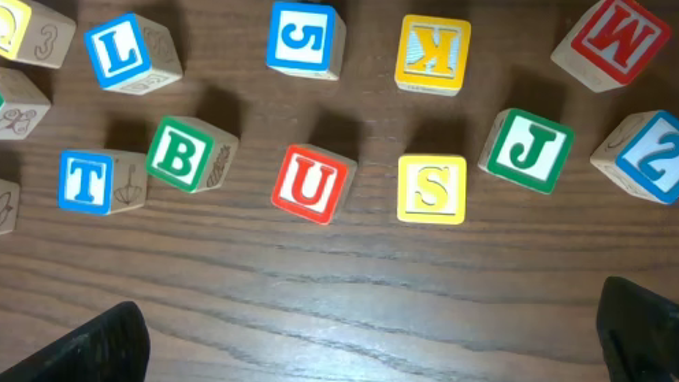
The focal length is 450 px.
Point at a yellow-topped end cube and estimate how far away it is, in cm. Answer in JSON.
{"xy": [2, 18], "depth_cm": 22.6}
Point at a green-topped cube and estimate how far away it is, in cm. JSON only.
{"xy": [529, 144], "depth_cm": 19.1}
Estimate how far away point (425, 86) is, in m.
0.201
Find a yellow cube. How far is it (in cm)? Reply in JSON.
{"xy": [431, 196], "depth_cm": 19.8}
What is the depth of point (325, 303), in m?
0.240
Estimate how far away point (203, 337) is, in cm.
25.2
